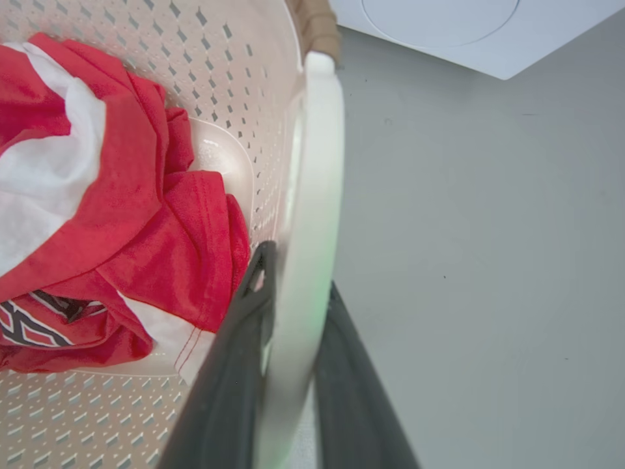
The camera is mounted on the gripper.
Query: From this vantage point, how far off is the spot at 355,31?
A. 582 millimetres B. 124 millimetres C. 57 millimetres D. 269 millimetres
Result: D
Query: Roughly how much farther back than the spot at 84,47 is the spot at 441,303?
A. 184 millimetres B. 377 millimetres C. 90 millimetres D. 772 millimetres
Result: C
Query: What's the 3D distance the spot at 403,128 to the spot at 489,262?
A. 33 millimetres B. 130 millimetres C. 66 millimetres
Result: B
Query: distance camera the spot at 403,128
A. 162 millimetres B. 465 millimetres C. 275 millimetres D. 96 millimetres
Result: C
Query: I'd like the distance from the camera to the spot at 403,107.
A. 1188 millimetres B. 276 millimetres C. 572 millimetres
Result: B
